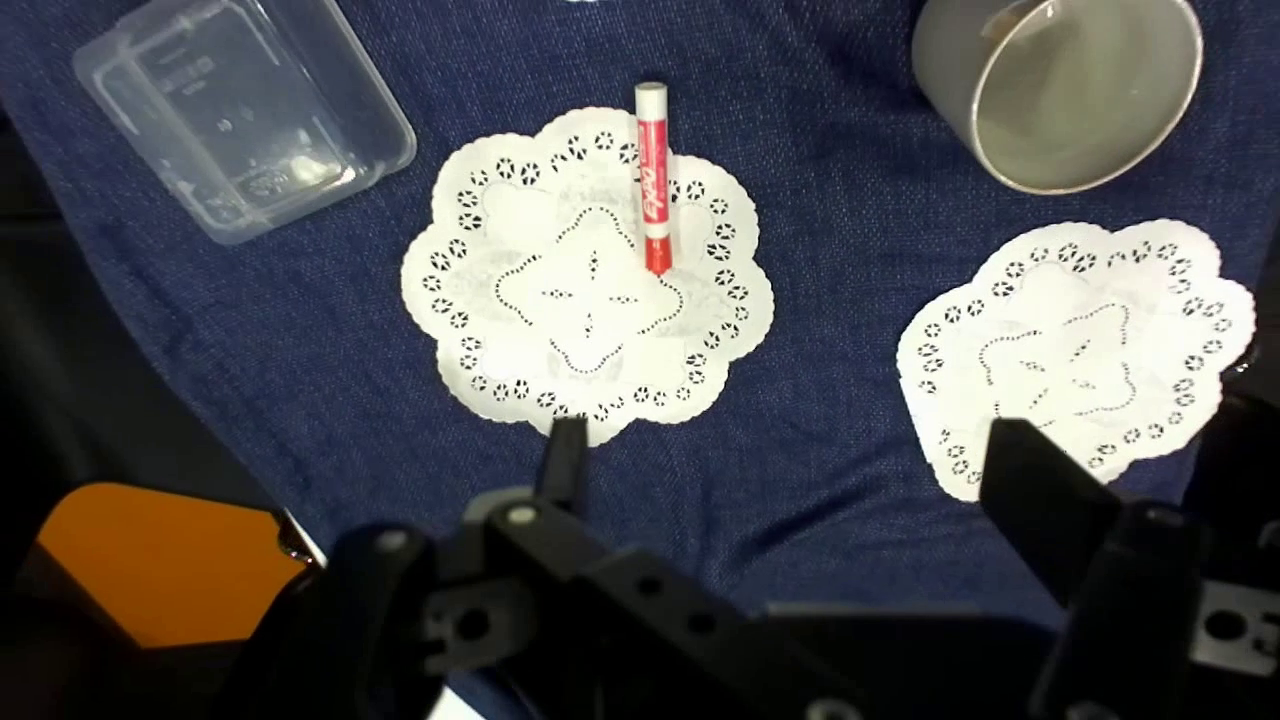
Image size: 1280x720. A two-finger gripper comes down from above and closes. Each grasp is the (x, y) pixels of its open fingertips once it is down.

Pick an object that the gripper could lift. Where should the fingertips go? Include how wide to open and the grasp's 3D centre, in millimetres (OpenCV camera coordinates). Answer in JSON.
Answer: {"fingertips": [[622, 186], [686, 183]], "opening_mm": 40, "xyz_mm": [5, -110, 456]}

